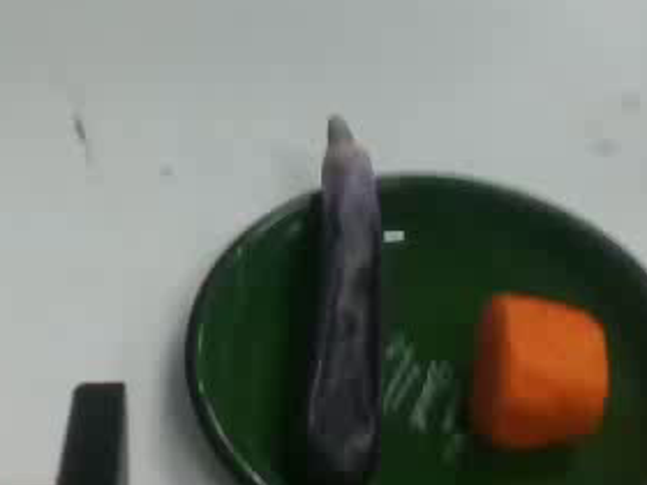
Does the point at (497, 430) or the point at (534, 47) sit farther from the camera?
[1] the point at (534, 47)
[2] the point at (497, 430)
1
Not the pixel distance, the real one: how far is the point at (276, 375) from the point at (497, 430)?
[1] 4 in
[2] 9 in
1
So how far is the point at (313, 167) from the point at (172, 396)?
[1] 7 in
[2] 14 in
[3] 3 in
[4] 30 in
1
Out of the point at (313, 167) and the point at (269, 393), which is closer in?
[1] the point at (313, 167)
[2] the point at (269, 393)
2
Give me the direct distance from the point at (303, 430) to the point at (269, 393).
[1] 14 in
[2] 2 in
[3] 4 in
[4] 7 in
2
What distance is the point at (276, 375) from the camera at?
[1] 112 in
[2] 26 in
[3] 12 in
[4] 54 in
2
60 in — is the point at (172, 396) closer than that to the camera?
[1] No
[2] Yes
2
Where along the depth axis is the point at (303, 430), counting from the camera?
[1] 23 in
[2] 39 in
1
